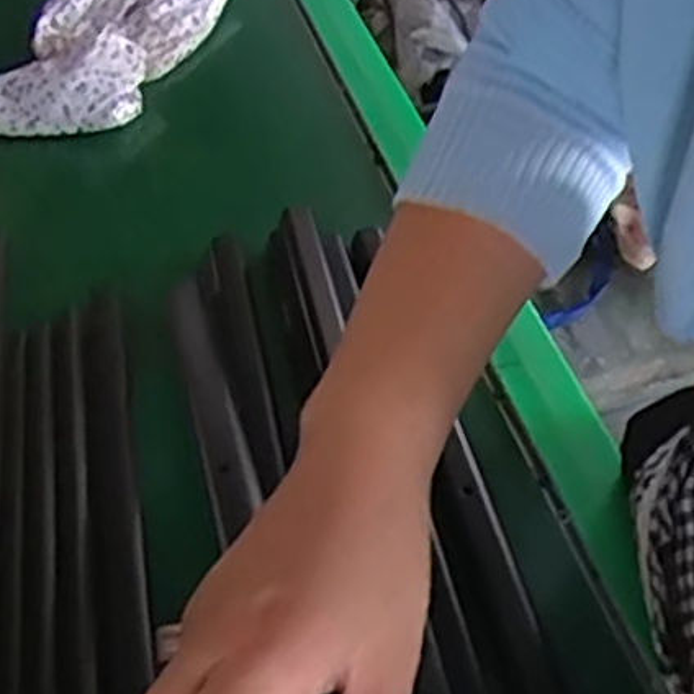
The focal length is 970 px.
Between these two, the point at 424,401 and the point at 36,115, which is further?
the point at 36,115

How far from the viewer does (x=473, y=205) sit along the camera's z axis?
1.220ft

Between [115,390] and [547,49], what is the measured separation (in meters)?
0.312

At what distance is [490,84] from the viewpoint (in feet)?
1.259

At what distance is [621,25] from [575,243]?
9.9 cm

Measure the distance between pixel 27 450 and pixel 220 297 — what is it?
5.87 inches

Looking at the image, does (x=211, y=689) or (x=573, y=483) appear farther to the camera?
(x=573, y=483)

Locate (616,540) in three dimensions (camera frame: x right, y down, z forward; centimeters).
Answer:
(13.4, 9.6, 49.3)

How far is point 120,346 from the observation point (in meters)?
0.562

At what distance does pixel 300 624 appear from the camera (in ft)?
0.960

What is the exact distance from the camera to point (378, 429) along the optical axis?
0.333 metres

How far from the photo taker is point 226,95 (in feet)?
3.672

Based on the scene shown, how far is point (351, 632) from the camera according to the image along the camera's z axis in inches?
11.92

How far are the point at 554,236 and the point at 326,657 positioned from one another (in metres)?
0.187

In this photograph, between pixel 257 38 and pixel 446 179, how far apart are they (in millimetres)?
786

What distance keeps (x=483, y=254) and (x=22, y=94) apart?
1.602 ft

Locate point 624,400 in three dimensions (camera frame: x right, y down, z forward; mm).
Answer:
(408, 77, 1450)

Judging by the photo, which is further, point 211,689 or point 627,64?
point 627,64

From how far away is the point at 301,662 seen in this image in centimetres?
29.0

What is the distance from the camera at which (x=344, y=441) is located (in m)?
0.336

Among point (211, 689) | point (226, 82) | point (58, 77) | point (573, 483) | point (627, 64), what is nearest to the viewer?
point (211, 689)

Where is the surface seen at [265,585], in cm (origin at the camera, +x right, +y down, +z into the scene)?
(-2.5, 7.3, 30.2)

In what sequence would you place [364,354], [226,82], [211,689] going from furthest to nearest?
[226,82] → [364,354] → [211,689]
